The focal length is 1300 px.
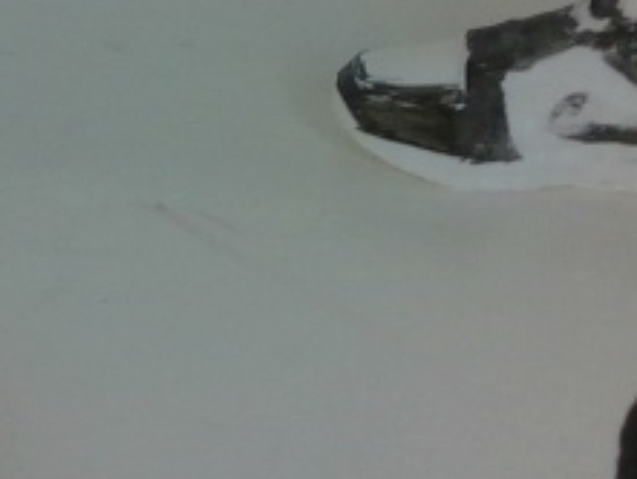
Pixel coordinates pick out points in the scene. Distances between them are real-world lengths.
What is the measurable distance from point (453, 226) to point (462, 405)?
0.094 meters

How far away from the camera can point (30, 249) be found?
416 millimetres

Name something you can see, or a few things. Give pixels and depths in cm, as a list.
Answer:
- shoe [580, 93]: 46.5 cm

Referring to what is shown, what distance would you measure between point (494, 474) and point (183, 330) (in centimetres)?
9.8

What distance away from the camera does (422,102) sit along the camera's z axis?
0.471 metres

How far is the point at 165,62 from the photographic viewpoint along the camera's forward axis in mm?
539

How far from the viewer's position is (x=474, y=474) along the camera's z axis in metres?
0.358

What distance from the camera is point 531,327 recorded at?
1.366 feet

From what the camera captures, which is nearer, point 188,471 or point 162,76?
point 188,471

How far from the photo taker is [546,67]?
18.19 inches

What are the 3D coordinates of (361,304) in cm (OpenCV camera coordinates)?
(1.3, 2.0, 41.5)

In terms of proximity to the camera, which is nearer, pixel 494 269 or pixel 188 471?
pixel 188 471

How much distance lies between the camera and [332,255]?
1.429ft

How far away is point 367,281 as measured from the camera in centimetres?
42.5

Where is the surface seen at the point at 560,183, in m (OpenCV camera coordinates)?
(0.087, -0.021, 0.487)

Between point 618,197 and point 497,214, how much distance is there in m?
0.050

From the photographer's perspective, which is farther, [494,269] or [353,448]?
[494,269]

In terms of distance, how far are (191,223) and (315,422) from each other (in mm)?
102
